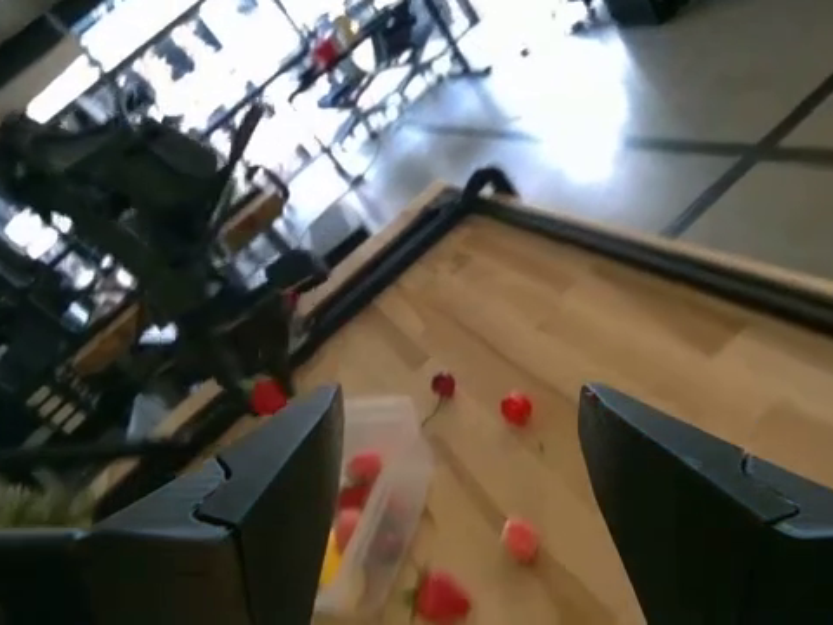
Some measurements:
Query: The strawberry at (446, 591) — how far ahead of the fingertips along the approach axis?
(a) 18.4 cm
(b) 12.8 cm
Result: a
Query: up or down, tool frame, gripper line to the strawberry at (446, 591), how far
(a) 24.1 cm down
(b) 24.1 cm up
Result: a
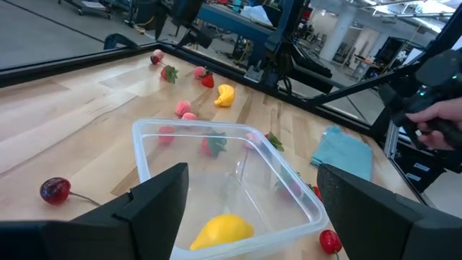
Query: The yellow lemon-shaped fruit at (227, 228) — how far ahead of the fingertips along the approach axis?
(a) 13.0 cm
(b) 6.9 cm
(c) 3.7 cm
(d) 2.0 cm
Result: b
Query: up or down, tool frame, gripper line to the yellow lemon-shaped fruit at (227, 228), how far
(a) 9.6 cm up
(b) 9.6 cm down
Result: b
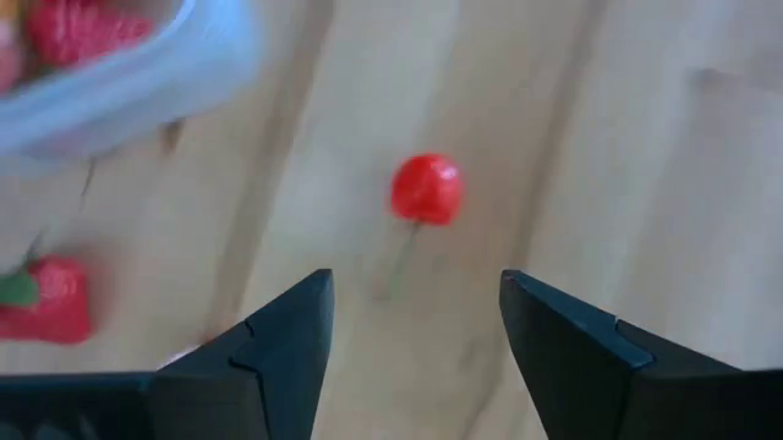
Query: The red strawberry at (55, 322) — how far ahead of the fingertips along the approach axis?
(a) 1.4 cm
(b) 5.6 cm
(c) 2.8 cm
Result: c
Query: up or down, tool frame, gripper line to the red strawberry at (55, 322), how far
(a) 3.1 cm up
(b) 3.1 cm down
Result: b
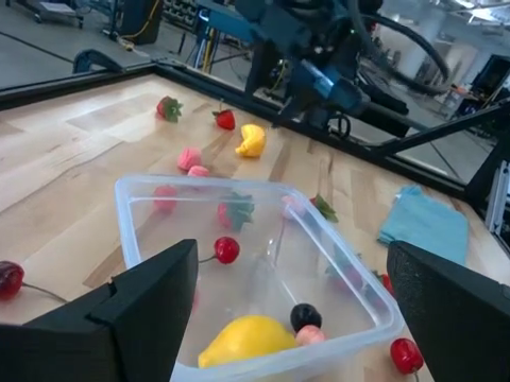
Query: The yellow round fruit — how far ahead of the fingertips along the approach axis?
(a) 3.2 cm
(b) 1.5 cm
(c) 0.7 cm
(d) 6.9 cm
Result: d
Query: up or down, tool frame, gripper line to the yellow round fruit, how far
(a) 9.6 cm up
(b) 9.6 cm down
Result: b
